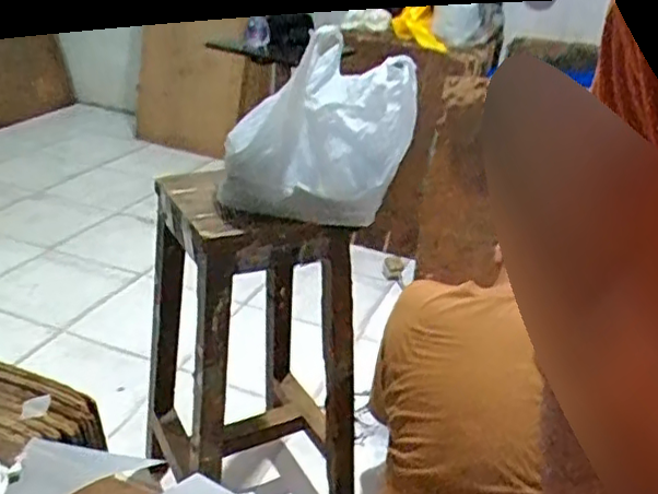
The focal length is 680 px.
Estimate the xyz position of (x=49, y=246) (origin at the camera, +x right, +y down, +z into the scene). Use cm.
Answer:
(-103.1, -0.2, 252.4)

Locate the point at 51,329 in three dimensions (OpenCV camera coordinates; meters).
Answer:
(-0.844, 0.251, 2.082)

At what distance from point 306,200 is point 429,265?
3.823 feet

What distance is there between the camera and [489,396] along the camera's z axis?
1.201 metres

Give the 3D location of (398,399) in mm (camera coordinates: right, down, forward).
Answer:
(131, 287, 1289)

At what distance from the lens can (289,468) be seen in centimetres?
172.6

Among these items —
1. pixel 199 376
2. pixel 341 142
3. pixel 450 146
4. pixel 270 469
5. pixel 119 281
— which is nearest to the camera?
pixel 341 142

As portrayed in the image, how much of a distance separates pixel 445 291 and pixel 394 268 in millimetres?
1208

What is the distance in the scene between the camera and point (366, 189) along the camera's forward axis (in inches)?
44.66

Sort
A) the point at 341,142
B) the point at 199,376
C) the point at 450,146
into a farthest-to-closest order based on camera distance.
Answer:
the point at 450,146 → the point at 199,376 → the point at 341,142

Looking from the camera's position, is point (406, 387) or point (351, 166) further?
point (406, 387)

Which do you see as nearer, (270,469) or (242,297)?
(270,469)

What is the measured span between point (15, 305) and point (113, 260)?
466 millimetres

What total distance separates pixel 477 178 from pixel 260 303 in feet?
2.828

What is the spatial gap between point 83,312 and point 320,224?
1.358 m

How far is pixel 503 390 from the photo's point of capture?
3.936ft

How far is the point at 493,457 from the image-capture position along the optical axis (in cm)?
116.9

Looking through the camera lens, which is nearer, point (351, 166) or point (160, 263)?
point (351, 166)

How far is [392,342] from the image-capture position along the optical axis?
1.316m

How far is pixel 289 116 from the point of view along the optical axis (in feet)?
3.417

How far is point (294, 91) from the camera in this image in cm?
105.2

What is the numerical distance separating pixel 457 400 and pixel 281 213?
18.13 inches

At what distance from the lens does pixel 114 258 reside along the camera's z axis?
100.03 inches
